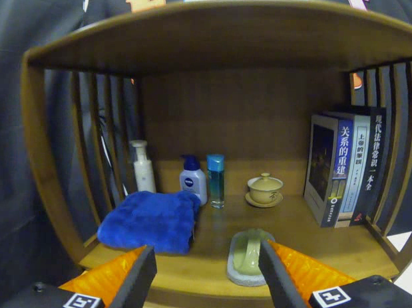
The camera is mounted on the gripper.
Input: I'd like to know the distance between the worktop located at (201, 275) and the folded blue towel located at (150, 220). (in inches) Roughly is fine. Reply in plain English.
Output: I get 6 inches.
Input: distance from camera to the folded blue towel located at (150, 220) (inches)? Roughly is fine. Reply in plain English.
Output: 14 inches from the camera.
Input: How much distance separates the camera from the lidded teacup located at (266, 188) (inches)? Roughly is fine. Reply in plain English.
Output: I'd estimate 19 inches.
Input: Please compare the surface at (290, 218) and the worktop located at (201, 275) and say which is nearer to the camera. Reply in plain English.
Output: The worktop located at (201, 275) is in front.
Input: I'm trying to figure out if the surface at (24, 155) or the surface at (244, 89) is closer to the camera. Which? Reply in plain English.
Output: That's the surface at (244, 89).
